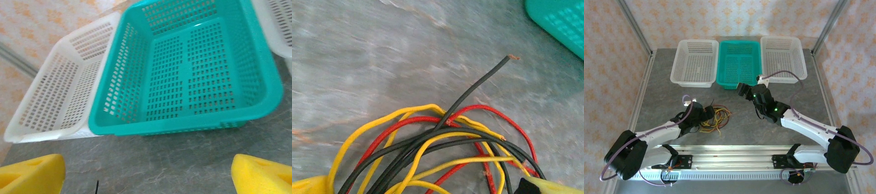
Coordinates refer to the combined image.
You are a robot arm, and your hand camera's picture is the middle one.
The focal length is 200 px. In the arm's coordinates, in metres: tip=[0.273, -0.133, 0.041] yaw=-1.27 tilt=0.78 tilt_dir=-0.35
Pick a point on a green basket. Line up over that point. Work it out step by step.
Green basket: pixel (559, 21)
Spot straight below the gripper: (411, 182)
Error right in the image: about 0.154 m
Error up in the image: about 0.138 m
Image right, in the arm's axes = (cos(yaw), sin(yaw)) = (cos(-1.27), sin(-1.27)) = (0.296, -0.955)
Image up, in the arm's axes = (-sin(yaw), cos(yaw)) = (0.955, 0.296)
Move = error right * image right + error up * image up = 0.154 * (0.296, -0.955) + 0.138 * (0.955, 0.296) = (0.177, -0.106) m
New position = tip + move = (0.273, -0.133) + (0.177, -0.106) = (0.450, -0.239) m
Length of the move = sqrt(0.177^2 + (-0.106)^2) = 0.206 m
Lined up before the move (within 0.02 m)? 0.206 >= 0.02, so no
